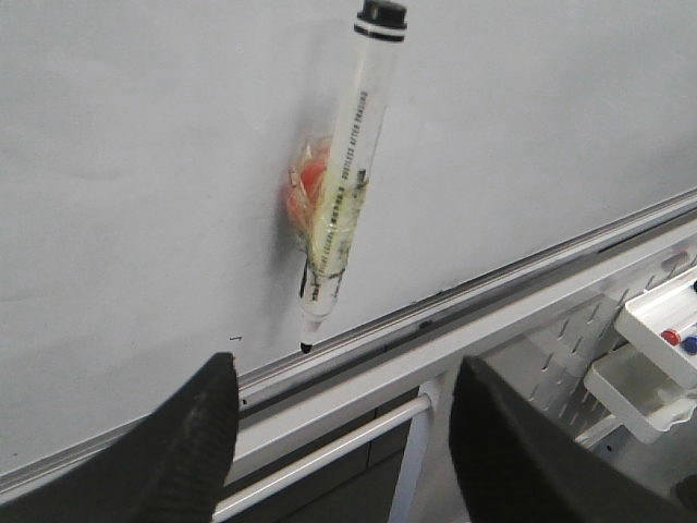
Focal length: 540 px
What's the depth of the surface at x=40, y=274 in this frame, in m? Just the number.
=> 0.163
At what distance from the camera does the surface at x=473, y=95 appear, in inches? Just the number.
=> 8.7
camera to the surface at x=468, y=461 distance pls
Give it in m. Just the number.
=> 0.102
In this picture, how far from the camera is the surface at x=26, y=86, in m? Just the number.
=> 0.134
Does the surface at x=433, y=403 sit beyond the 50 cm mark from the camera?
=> No.
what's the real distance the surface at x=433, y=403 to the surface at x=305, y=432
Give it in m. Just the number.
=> 0.115
